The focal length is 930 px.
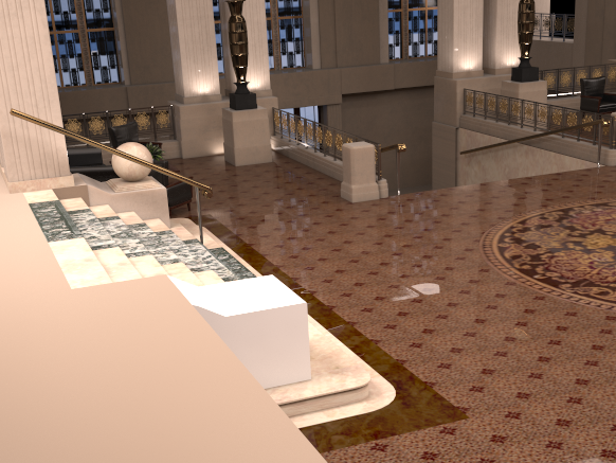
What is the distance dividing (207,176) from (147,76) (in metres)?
8.97

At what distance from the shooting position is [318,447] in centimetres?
668

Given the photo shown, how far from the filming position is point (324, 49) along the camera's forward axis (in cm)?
2609

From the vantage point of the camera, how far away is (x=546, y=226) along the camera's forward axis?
40.1 ft

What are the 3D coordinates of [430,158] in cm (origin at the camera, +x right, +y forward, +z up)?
(367, 2835, 216)

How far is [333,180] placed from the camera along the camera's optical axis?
51.0 feet

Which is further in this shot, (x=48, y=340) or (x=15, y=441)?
(x=48, y=340)

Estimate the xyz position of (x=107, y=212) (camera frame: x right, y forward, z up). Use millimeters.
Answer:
(-2345, 11089, 210)

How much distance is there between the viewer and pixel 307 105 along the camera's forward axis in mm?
25860

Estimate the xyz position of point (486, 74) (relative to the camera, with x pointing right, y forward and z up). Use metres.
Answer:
(3.85, 20.58, 3.35)

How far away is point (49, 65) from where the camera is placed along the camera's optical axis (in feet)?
35.9

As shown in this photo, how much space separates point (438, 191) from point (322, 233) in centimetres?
280

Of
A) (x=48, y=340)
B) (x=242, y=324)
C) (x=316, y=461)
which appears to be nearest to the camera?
(x=316, y=461)

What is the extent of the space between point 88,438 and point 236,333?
2.35 metres

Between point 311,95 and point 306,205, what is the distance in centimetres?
1232

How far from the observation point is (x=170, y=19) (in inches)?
718

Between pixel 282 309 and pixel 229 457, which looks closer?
pixel 229 457

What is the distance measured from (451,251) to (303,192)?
404 cm

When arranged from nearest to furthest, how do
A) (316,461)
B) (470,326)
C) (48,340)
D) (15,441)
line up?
(316,461)
(15,441)
(48,340)
(470,326)

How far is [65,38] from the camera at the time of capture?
24229 millimetres

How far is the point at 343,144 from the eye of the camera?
1411 centimetres

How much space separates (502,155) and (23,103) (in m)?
10.4

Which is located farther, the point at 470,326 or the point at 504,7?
the point at 504,7
